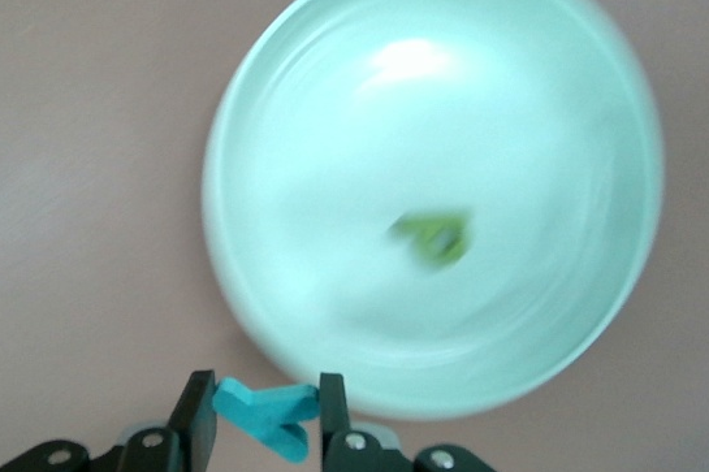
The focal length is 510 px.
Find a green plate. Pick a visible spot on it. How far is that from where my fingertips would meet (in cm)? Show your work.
Where the fingertips would meet: at (269, 403), depth ≈ 16.4 cm
Green plate: at (314, 102), depth ≈ 22.3 cm
Forward = object depth - fingertip depth = 22.3 - 16.4 = 5.9 cm
Right of the fingertips ≈ 1.6 cm
Down from the fingertips ≈ -11.2 cm
Distance = sqrt(forward^2 + right^2 + down^2) = sqrt(5.9^2 + 1.6^2 + (-11.2)^2) = 12.8 cm
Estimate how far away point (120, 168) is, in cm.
22.5
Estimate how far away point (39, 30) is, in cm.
21.8
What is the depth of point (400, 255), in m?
0.234
